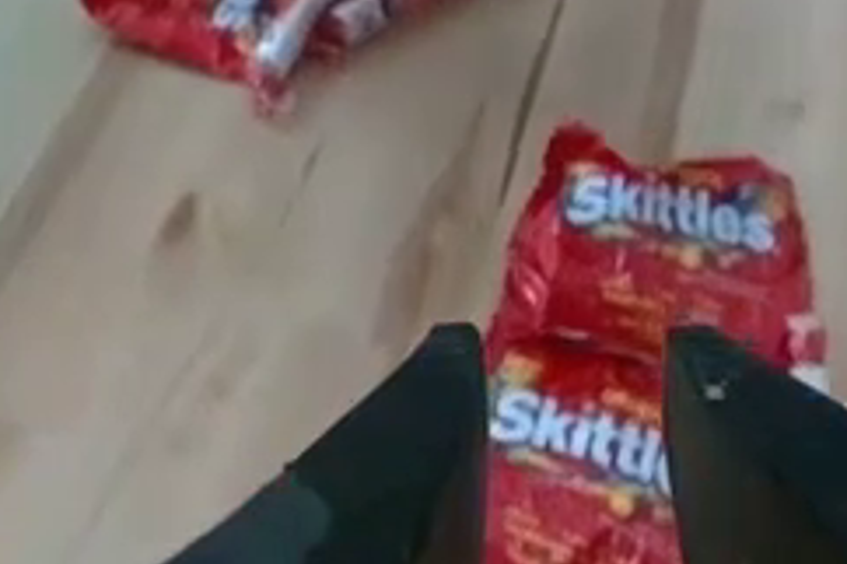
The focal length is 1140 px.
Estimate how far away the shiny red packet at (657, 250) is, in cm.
30.3
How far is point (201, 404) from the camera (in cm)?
28.1
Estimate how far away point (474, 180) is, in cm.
32.4
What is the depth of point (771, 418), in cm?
8.4
